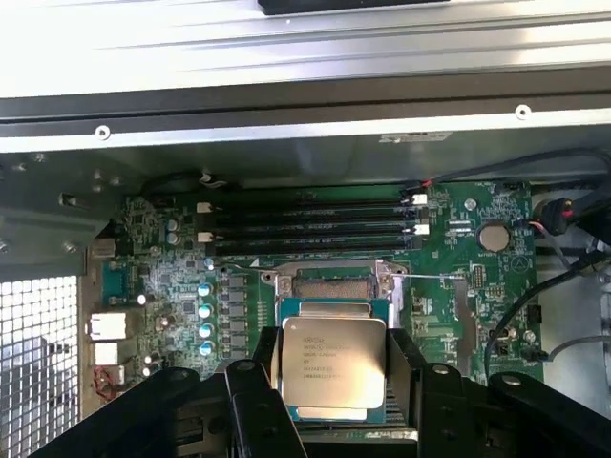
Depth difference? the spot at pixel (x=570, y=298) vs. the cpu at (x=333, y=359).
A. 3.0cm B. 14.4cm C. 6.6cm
B.
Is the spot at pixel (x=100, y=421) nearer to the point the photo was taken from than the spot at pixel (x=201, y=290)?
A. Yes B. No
A.
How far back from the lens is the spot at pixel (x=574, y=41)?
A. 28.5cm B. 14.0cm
A.
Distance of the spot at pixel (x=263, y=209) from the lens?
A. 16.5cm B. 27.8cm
B.
